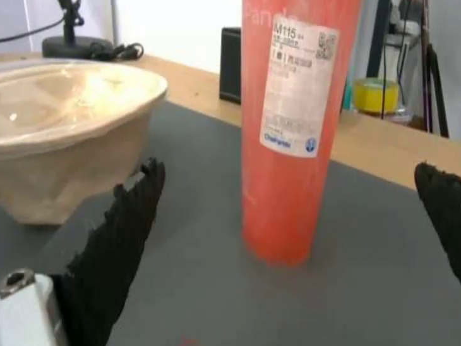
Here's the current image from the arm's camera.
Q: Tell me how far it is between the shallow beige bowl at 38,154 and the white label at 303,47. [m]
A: 0.164 m
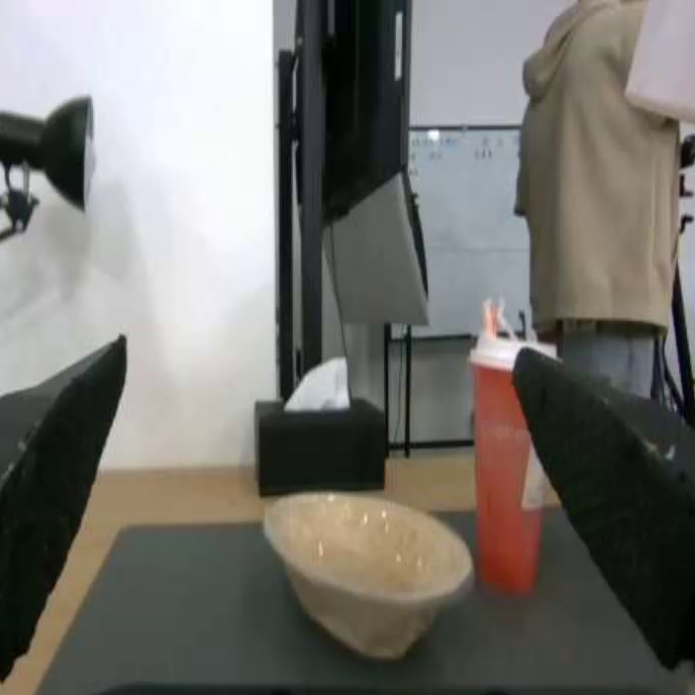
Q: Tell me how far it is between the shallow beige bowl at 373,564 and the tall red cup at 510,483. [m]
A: 0.151 m
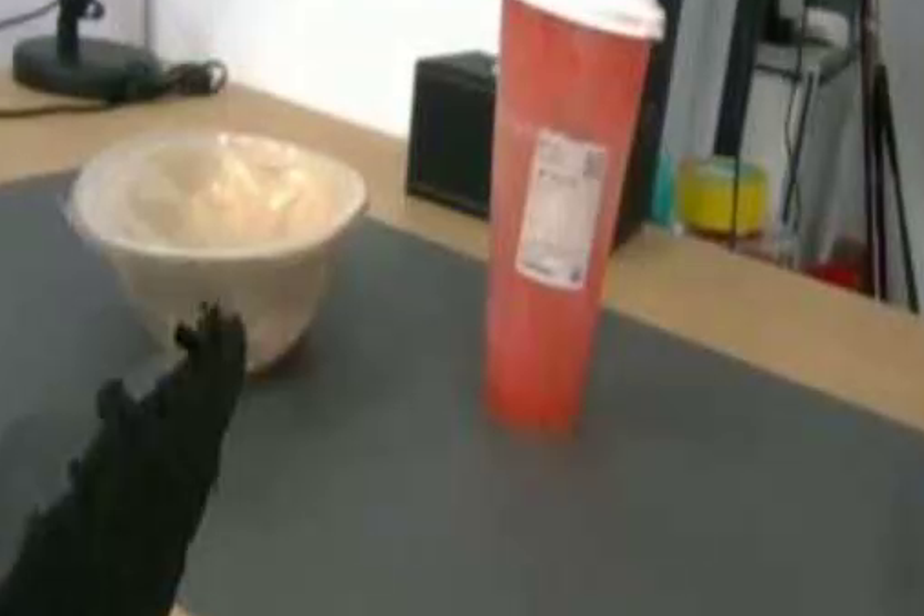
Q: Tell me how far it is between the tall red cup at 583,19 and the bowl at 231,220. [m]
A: 0.293 m
